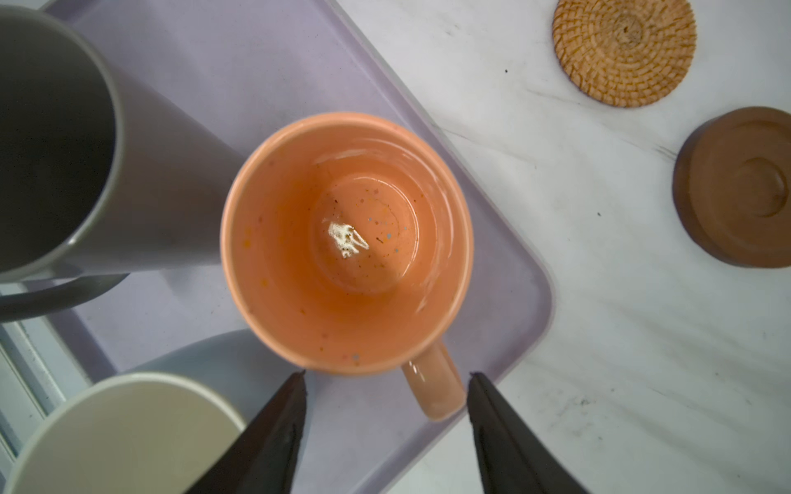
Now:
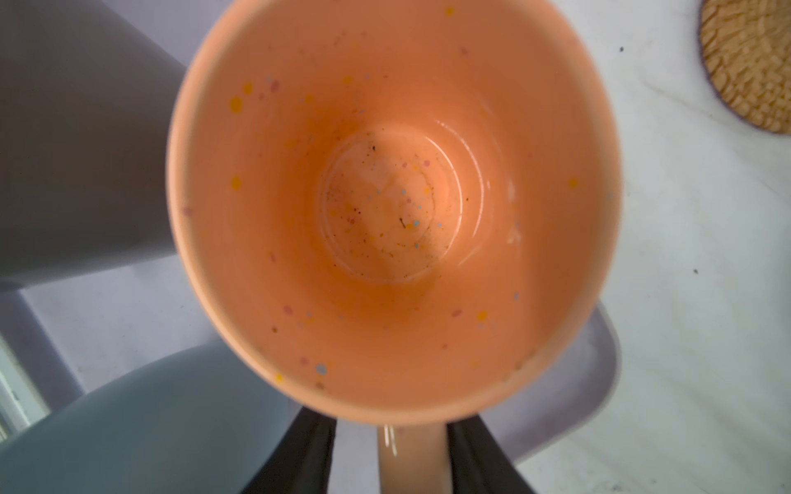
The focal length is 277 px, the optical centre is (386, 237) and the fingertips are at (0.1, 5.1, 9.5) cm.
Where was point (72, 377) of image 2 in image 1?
[107, 358]
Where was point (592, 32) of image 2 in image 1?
[483, 65]
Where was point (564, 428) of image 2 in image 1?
[522, 352]
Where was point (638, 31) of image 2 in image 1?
[514, 57]
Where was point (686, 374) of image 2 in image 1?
[613, 294]
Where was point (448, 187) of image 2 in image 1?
[398, 199]
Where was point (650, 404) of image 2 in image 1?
[591, 324]
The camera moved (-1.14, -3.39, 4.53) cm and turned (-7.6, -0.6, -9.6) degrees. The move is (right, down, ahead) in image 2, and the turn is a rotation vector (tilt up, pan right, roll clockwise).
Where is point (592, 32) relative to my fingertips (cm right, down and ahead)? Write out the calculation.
Match in image 1: (483, 65)
Lens distortion: small
With the camera's turn undone = (483, 65) rotated by (7.6, 0.6, 9.6) degrees = (529, 30)
Shift in x = 529 - 592 = -63 px
Pixels from centre = 529 - 386 = 143 px
Depth = (focal length · move right - pixels from centre · move ahead) / shift = (277 · (-1.14) - 143 · 4.53) / (-63) = (-315.78 - 647.79) / (-63) = -963.57 / (-63) = 15.3 cm
Right of the camera ≈ 11.5 cm
Down from the camera ≈ -10.6 cm
Offset = (right, down, depth) - fingertips = (11.5, -10.6, 15.3) - (0.1, 5.1, 9.5) = (11.4, -15.7, 5.8) cm
If I closed now, would that point be between the fingertips? no
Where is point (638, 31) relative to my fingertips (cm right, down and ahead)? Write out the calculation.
Match in image 1: (514, 57)
Lens distortion: small
With the camera's turn undone = (514, 57) rotated by (7.6, 0.6, 9.6) degrees = (565, 26)
Shift in x = 565 - 638 = -73 px
Pixels from centre = 565 - 386 = 179 px
Depth = (focal length · move right - pixels from centre · move ahead) / shift = (277 · (-1.14) - 179 · 4.53) / (-73) = (-315.78 - 810.87) / (-73) = -1126.65 / (-73) = 15.4 cm
Right of the camera ≈ 14.1 cm
Down from the camera ≈ -10.6 cm
Offset = (right, down, depth) - fingertips = (14.1, -10.6, 15.4) - (0.1, 5.1, 9.5) = (14.0, -15.7, 5.9) cm
If I closed now, would that point be between the fingertips? no
